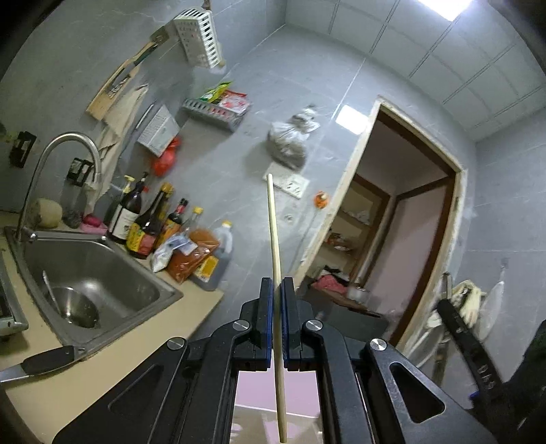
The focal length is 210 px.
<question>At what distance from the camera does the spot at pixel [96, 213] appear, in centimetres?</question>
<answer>About 53.4 centimetres from the camera.</answer>
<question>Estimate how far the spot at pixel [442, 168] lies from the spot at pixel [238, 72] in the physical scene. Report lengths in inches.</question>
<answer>Straight line: 53.3 inches.</answer>
